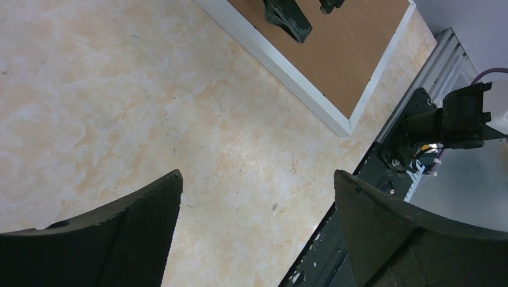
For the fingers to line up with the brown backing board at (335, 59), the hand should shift 5.0 inches right.
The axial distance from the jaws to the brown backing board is 11.7 inches.
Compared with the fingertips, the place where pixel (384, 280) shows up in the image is lower.
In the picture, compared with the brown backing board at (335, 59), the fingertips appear lower.
